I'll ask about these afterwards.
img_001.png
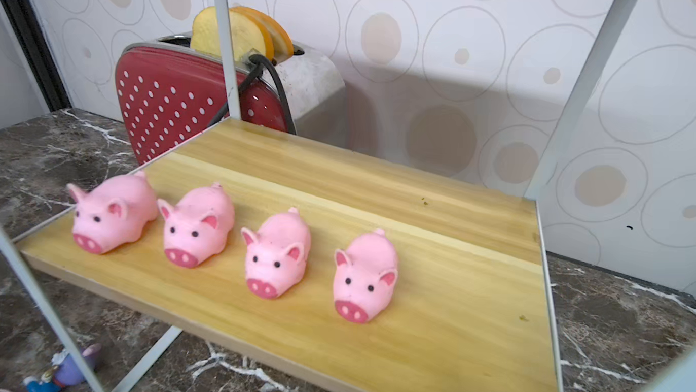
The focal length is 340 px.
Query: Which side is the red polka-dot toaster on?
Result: Left
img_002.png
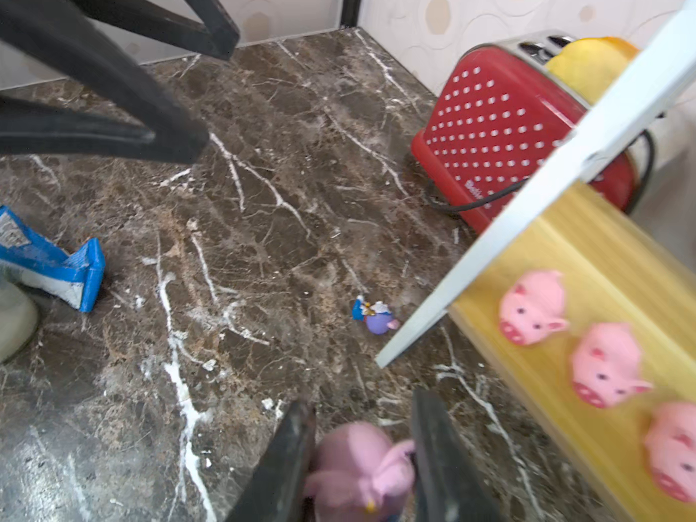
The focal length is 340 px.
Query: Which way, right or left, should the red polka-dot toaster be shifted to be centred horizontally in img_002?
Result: Left
